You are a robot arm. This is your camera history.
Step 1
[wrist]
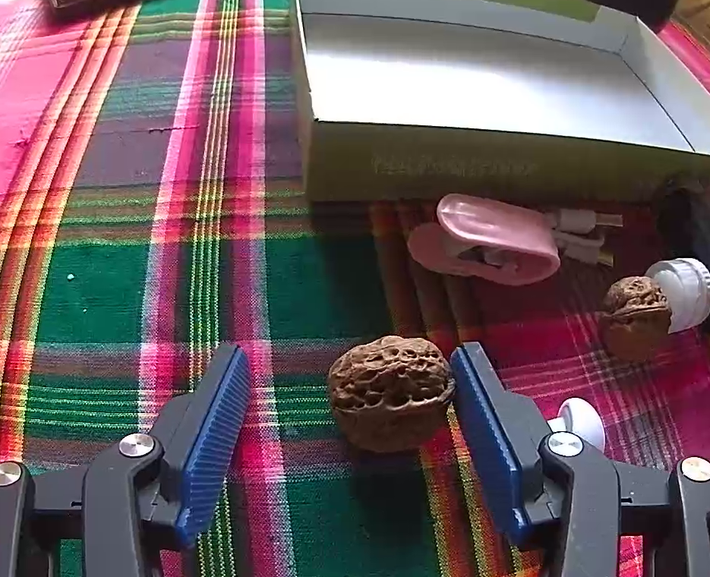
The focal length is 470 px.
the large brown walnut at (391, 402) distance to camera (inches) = 4
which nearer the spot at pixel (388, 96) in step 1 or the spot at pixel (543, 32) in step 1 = spot at pixel (388, 96) in step 1
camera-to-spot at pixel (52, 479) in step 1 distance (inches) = 3
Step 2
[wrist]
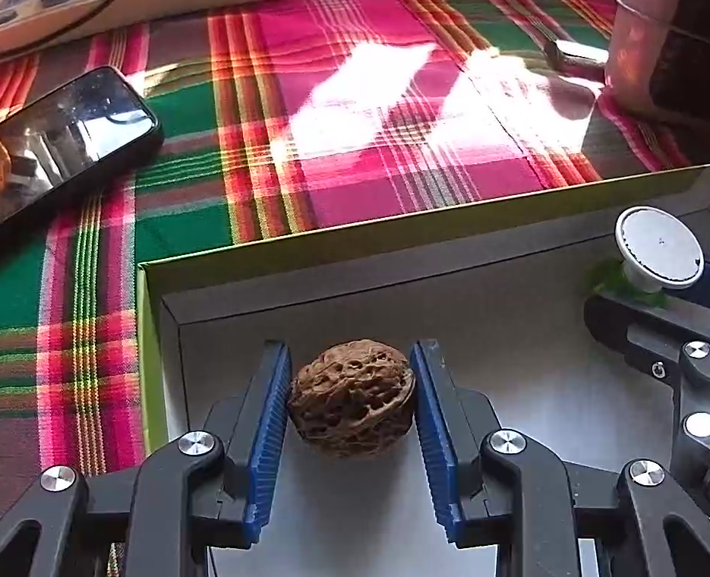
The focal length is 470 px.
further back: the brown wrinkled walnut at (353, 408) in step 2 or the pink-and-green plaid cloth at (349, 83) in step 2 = pink-and-green plaid cloth
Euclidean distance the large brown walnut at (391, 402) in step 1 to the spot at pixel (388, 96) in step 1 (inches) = 6
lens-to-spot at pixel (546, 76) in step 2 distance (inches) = 9
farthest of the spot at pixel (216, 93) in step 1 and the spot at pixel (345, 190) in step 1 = spot at pixel (216, 93) in step 1
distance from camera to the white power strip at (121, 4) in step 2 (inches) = 9
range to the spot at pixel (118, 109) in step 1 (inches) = 7
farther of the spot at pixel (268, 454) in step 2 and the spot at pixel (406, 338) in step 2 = spot at pixel (406, 338) in step 2
